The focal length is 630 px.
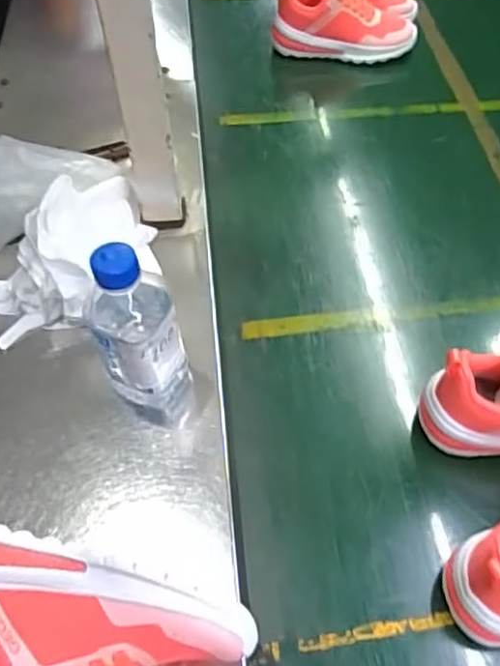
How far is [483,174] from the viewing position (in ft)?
2.537

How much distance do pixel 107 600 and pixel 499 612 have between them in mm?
263

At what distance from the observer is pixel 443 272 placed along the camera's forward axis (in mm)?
681

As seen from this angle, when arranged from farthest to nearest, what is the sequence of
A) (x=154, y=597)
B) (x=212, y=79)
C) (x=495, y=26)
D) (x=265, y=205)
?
(x=495, y=26) > (x=212, y=79) > (x=265, y=205) > (x=154, y=597)

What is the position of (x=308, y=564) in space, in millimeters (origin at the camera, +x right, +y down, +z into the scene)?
(47, 185, 505)

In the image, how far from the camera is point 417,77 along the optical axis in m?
0.915

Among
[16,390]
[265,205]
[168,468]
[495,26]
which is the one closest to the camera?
[168,468]

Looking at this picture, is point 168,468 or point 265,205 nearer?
point 168,468

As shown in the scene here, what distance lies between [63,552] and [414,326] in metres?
0.388

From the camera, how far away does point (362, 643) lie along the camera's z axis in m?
0.468

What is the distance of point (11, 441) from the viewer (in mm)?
560

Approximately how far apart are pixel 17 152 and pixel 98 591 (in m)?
0.417

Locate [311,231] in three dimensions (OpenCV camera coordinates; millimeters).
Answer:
(71, -116, 708)

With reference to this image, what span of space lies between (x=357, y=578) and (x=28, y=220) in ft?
1.410

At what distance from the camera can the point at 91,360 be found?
1.959 ft

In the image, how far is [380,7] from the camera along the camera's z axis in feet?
3.019

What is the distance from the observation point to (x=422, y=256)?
69.6 centimetres

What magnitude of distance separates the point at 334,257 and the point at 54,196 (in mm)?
291

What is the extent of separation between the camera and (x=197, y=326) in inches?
24.11

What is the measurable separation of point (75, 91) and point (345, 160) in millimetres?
367

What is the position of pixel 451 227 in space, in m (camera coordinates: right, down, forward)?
(0.240, -0.126, 0.723)

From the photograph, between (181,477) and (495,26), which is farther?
(495,26)

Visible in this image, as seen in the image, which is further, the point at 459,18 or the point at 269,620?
the point at 459,18
